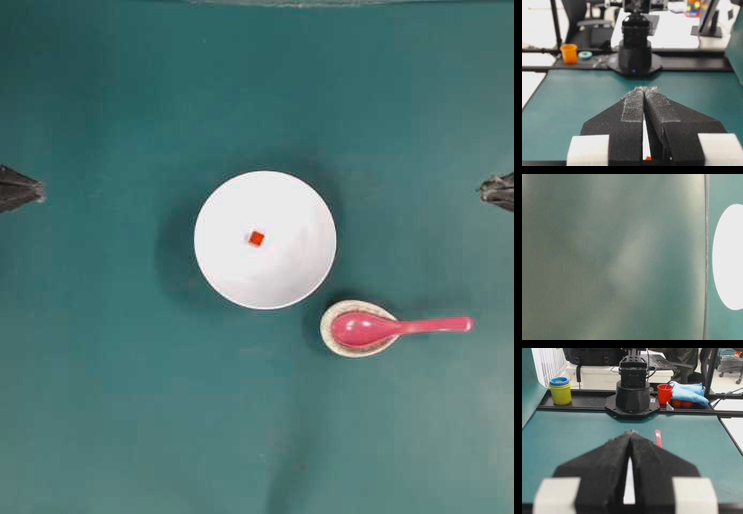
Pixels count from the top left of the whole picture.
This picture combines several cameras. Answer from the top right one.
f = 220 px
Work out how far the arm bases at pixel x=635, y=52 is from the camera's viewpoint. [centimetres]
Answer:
74.0 centimetres.
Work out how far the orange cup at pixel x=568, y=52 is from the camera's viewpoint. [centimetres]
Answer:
81.6 centimetres.
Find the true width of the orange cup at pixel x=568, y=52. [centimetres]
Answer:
5.6 centimetres.
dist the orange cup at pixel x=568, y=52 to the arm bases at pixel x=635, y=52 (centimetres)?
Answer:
25.4 centimetres.
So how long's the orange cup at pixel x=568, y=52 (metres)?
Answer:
0.078 metres.
